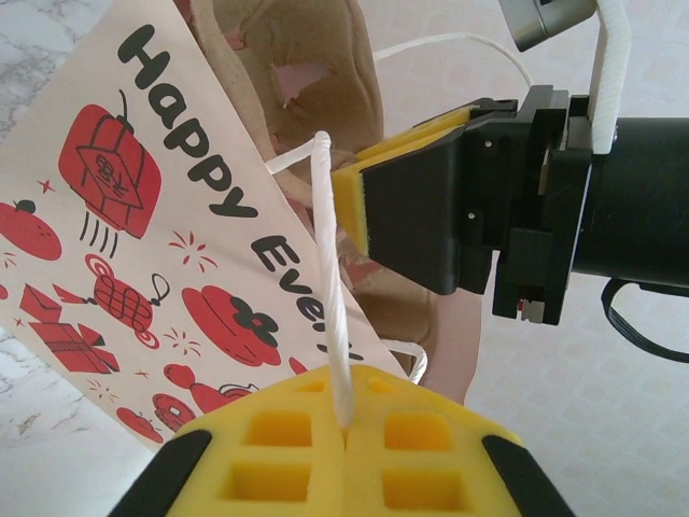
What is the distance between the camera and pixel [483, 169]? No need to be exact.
That's 0.14 meters.
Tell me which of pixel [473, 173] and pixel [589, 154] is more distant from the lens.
Pixel [473, 173], it's more distant.
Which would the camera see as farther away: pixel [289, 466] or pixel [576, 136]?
It's pixel [576, 136].
